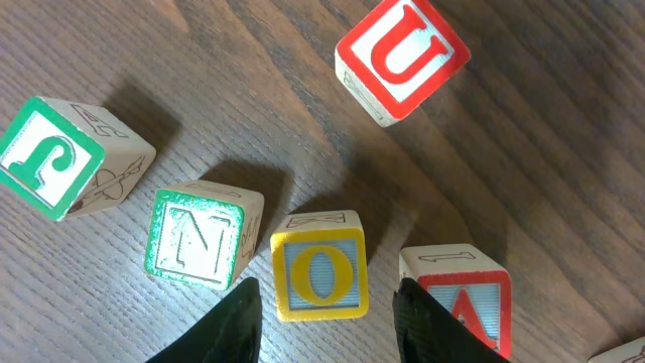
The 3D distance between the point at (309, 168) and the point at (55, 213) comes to 3.4 in.
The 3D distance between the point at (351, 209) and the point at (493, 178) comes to 2.3 in.
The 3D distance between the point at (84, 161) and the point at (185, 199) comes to 1.4 in.
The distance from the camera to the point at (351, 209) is 5.2 in.
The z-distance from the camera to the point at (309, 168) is 5.1 in.
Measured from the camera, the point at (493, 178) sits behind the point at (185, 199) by 1.0 in.
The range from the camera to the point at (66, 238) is 5.4 in.
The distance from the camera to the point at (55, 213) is 4.1 in.
